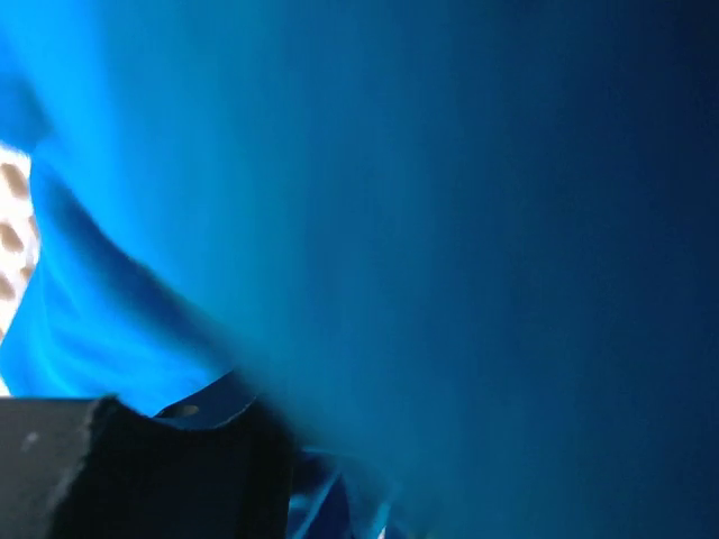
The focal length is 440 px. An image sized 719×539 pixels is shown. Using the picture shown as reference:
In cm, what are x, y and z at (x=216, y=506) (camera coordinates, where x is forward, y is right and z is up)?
(5.8, -1.9, -3.1)

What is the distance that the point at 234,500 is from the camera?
0.199 ft

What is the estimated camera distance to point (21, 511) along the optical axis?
1.14 inches

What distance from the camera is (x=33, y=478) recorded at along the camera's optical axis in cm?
3.0

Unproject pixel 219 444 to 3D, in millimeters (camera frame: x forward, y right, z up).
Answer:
(51, -16, -20)

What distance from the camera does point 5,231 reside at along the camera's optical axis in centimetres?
13.3

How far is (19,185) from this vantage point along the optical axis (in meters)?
0.127

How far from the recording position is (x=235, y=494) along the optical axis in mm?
60

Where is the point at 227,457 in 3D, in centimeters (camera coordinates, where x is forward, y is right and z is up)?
(5.4, -1.6, -2.3)

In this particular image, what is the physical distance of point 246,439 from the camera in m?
0.063

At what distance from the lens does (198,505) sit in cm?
5.3

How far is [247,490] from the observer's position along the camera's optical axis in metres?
0.063
